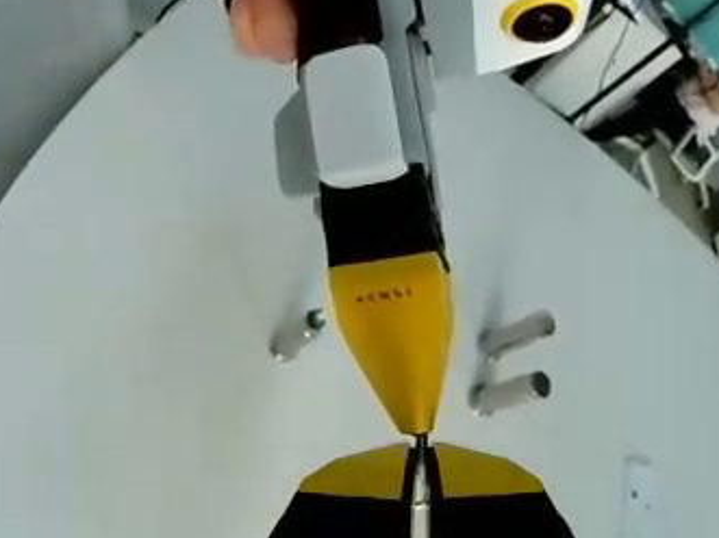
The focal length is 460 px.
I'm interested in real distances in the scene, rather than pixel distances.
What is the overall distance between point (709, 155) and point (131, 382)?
9.018 ft

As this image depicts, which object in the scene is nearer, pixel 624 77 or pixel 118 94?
pixel 118 94

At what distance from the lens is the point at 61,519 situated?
0.180 meters

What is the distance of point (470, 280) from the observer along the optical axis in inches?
14.65

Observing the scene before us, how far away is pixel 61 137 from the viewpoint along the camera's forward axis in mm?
257

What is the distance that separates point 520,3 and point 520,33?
0.016 metres

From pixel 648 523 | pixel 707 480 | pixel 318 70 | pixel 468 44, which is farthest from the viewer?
pixel 707 480

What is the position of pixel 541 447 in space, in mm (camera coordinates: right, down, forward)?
(147, 150, 338)

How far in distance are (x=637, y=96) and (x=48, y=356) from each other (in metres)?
2.613

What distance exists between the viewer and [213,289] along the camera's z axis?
0.898 feet

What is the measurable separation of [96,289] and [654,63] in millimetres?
2290

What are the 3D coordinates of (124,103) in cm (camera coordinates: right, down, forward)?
(-17.4, -11.7, 28.9)

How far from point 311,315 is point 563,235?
0.342m

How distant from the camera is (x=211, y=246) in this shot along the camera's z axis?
0.283 meters

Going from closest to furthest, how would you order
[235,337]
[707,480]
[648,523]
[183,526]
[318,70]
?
[318,70] < [183,526] < [235,337] < [648,523] < [707,480]

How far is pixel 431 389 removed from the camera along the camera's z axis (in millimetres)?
105

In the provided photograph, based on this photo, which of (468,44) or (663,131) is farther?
(663,131)

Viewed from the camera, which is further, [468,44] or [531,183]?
[531,183]

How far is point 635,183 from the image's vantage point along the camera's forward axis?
61.8cm

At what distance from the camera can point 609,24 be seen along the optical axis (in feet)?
5.257

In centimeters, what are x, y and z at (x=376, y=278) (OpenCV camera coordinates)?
(0.4, 0.2, 10.3)

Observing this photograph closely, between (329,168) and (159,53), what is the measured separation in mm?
310

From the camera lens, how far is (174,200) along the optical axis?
0.283m
